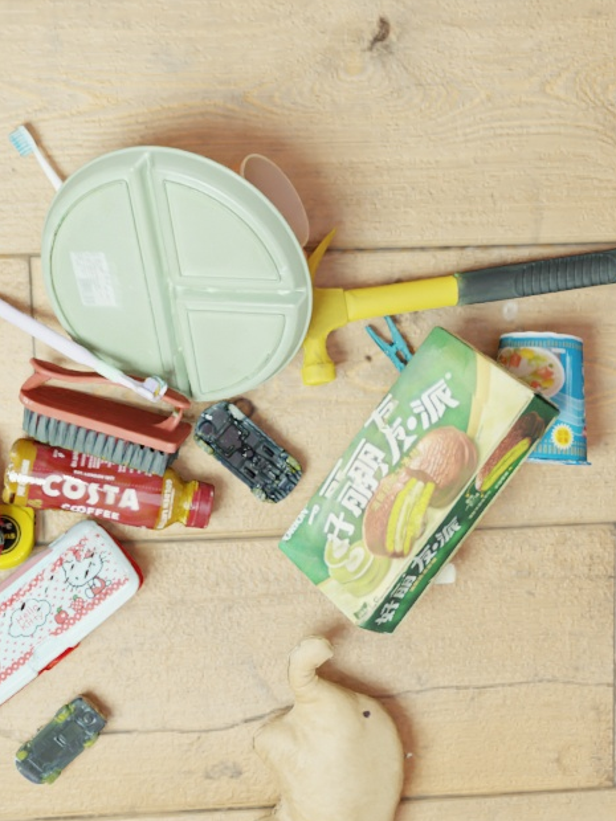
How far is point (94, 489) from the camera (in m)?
1.004
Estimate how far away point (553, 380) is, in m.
0.995
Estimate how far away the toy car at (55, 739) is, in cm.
106.8
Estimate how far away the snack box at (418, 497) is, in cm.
101.1
